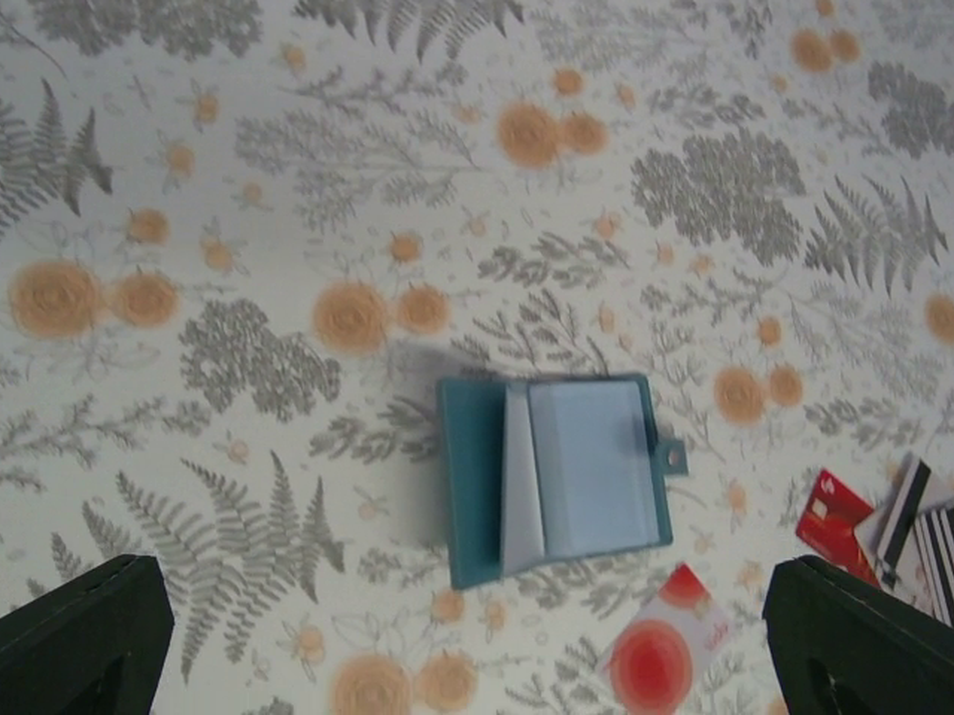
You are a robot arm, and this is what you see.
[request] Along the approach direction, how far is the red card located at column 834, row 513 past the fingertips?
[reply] 10.9 in
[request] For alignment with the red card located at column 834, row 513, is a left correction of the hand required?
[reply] nope
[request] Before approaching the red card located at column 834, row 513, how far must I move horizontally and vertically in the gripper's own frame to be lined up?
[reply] 9.7 in to the right and 8.1 in down
